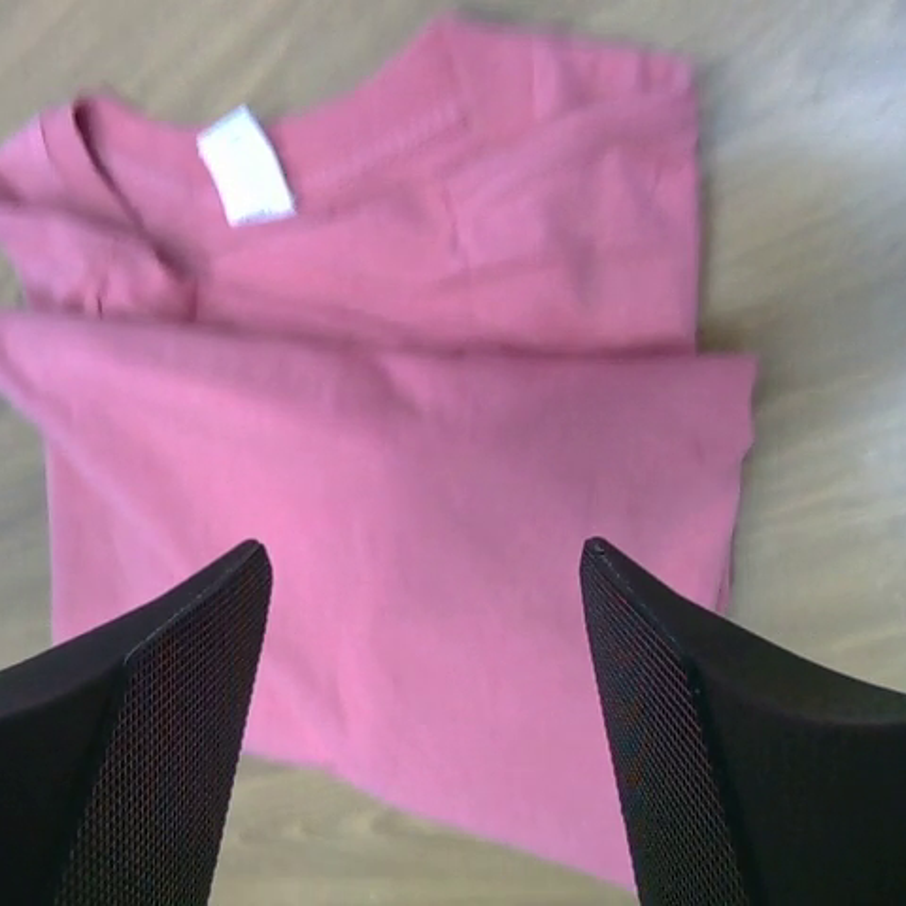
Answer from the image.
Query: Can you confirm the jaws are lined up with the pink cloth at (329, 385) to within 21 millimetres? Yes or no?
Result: no
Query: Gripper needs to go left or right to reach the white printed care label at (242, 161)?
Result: I'd say left.
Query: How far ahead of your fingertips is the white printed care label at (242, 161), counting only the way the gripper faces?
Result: Around 16 centimetres forward.
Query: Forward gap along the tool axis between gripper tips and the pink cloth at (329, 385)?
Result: That'd be 9 centimetres.
